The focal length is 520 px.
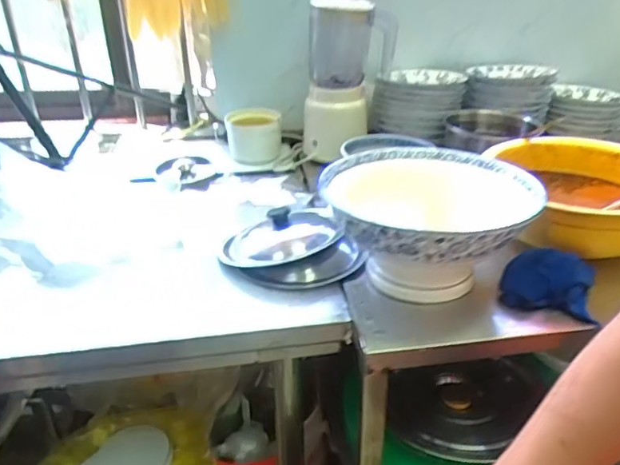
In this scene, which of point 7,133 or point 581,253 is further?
point 7,133

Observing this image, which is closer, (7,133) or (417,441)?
(417,441)

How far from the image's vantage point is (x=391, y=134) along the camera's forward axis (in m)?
1.039

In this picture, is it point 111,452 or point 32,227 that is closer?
point 32,227

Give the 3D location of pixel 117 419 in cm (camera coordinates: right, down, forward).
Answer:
(-38.6, 37.4, 106.6)

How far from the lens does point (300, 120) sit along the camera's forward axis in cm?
116.4

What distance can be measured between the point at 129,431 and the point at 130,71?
0.896 meters

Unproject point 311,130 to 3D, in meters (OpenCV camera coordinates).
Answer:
(0.003, -0.204, 1.045)

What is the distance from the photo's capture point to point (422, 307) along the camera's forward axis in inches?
27.15

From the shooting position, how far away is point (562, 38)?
1144mm

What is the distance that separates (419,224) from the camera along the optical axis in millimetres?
828

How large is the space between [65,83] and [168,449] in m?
0.869

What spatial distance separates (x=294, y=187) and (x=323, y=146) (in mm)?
130

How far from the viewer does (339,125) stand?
1.069 meters

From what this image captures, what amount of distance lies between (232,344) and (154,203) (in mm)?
392

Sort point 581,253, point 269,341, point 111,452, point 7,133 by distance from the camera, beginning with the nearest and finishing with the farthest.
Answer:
point 269,341, point 581,253, point 111,452, point 7,133

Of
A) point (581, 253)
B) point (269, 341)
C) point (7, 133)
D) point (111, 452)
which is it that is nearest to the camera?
point (269, 341)

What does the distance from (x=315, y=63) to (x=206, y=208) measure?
16.31 inches

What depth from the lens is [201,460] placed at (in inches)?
41.86

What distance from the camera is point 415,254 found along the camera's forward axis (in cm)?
60.3

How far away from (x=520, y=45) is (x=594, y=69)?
230mm

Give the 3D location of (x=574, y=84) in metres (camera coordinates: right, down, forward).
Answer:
(0.623, -0.349, 1.202)

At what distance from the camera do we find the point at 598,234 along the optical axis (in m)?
0.711
